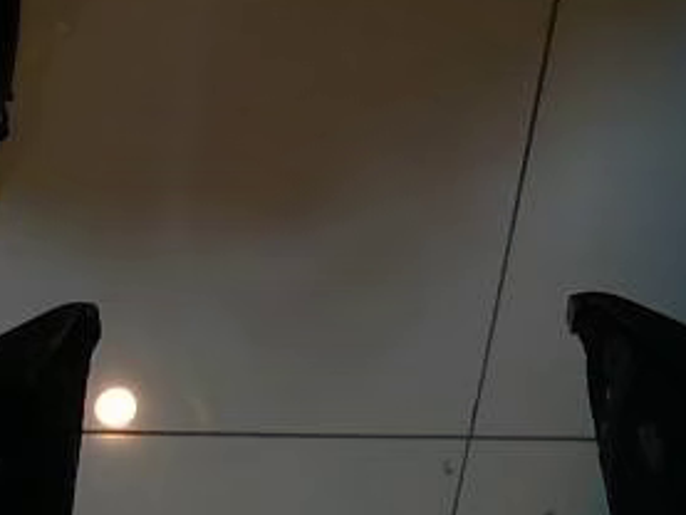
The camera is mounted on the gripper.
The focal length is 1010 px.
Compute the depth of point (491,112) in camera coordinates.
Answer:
It's 67.0 centimeters away.
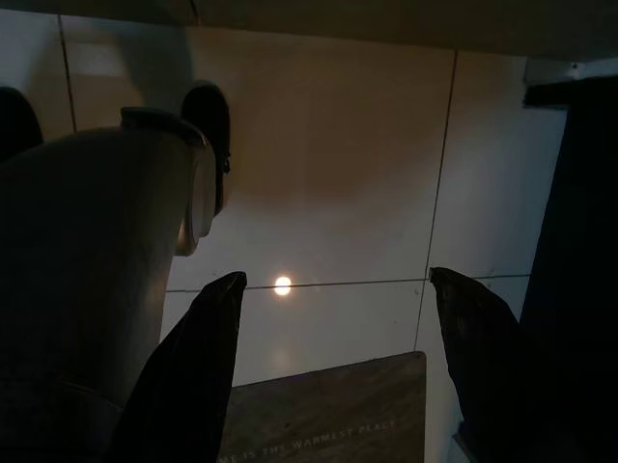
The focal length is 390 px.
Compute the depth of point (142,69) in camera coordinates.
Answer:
It's 50.8 centimeters away.
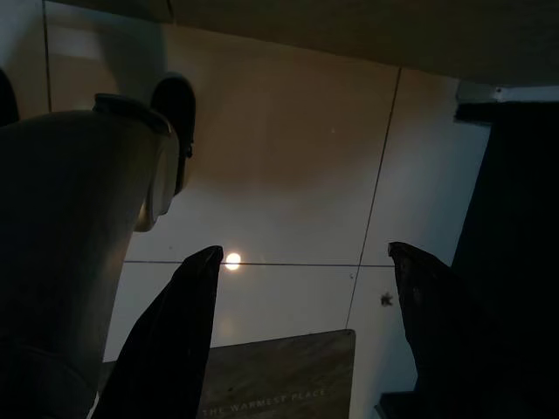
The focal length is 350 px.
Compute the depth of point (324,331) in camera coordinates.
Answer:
It's 73.8 centimeters away.
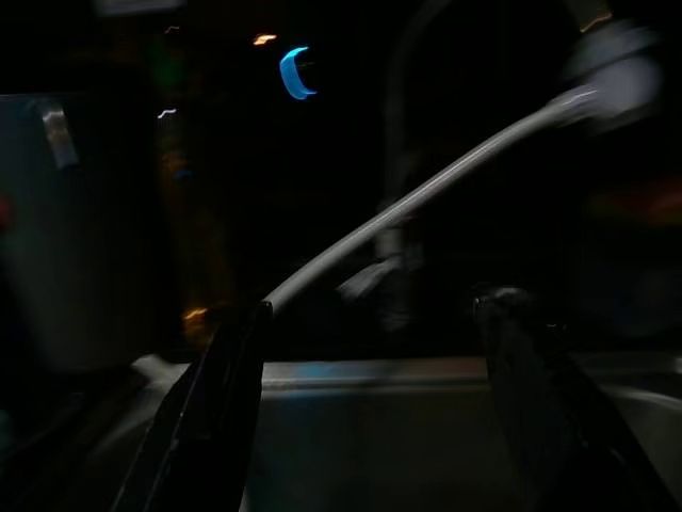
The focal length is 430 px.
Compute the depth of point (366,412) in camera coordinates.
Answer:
It's 39.1 centimeters away.
